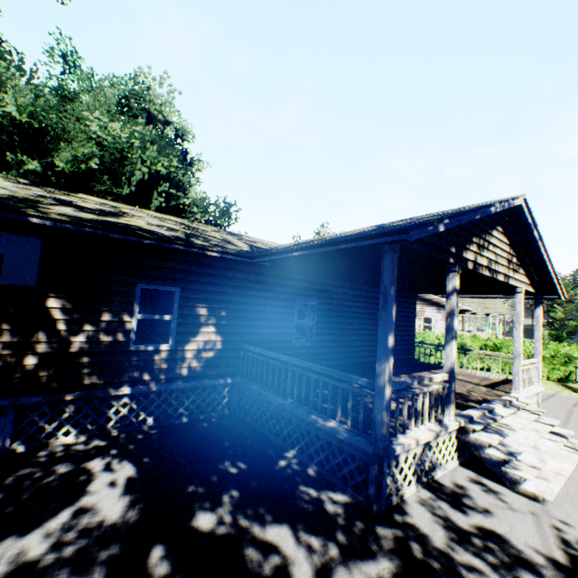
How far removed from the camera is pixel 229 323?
8.51 metres

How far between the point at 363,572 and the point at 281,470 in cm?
239

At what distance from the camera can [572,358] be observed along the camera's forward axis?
17.7 meters

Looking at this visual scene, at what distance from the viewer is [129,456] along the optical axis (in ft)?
19.2

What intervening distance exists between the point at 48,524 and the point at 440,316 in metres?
29.9

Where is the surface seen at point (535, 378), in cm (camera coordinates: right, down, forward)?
(921, 336, 1081)

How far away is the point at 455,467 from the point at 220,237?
9270 mm

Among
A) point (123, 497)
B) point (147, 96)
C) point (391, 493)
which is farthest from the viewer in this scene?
point (147, 96)

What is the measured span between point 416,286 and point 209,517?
10.2m

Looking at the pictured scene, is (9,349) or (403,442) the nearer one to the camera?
(403,442)

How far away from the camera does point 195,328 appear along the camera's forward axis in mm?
7883

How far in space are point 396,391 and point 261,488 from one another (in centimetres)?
518

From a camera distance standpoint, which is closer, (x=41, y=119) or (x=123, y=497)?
(x=123, y=497)

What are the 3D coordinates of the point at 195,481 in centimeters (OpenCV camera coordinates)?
(-168, 347, 520)

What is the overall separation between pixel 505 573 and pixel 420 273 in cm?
601

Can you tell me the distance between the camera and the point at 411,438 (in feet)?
17.0

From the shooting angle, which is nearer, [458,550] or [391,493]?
[458,550]

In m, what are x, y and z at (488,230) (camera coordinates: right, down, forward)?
(5.29, -1.55, 7.68)

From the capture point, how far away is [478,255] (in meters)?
7.25

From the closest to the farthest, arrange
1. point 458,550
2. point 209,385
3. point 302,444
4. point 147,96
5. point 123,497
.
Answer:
point 458,550 → point 123,497 → point 302,444 → point 209,385 → point 147,96

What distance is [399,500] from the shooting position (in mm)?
5113

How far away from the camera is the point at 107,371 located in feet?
21.7

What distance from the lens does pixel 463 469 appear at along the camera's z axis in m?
6.39
